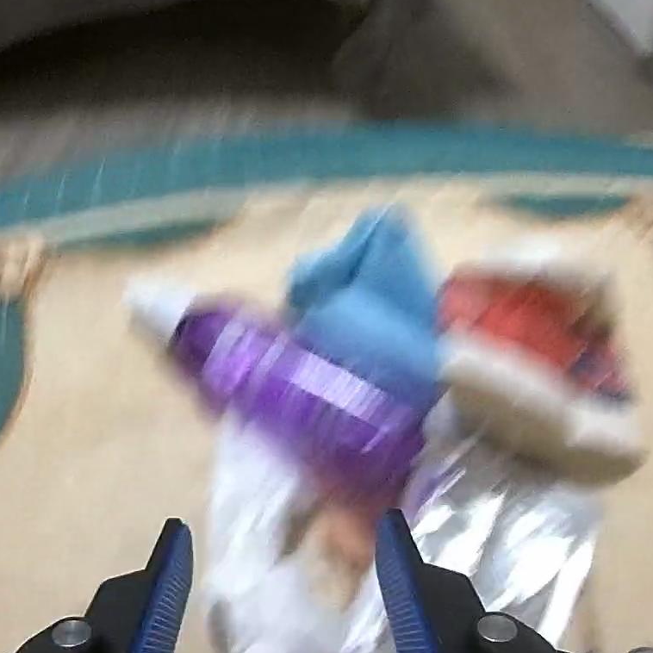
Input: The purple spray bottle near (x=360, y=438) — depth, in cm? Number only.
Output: 14.8
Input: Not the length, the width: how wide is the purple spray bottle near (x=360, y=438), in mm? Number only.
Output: 30
